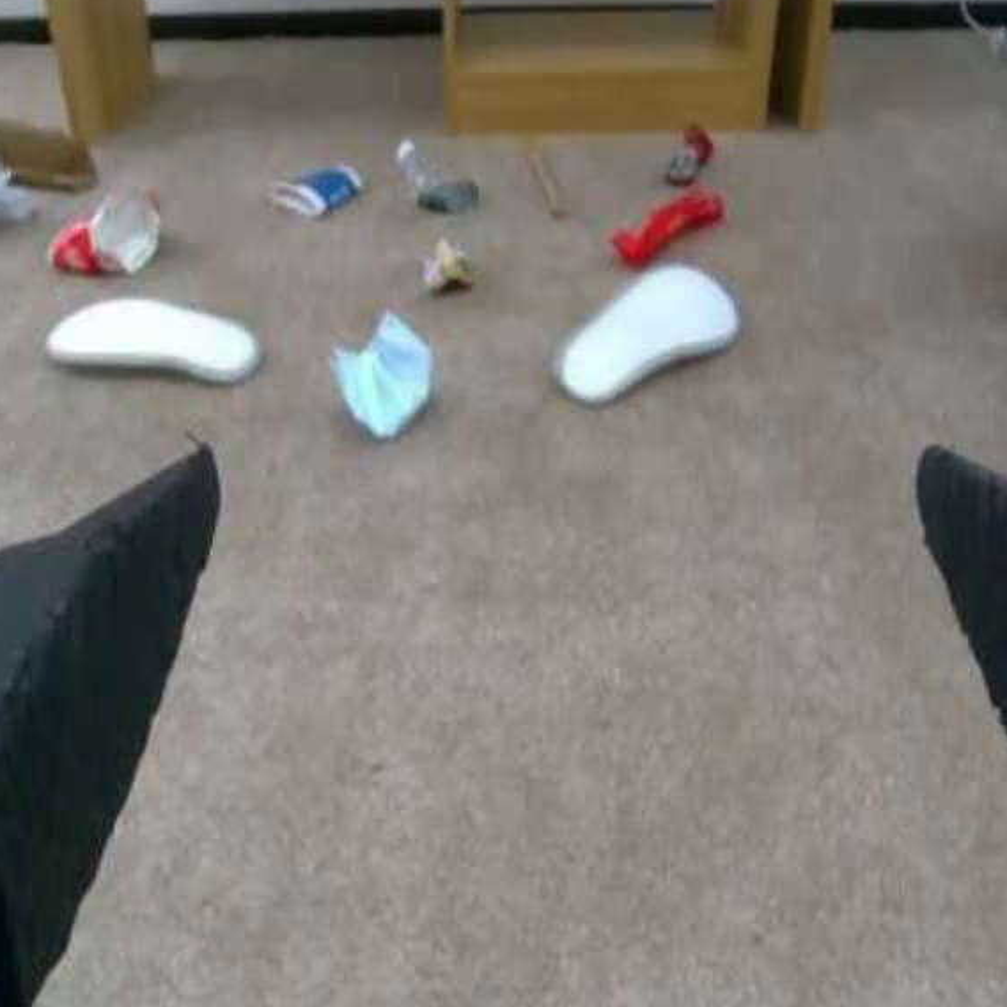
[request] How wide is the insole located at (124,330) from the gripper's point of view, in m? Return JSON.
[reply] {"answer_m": 0.077}
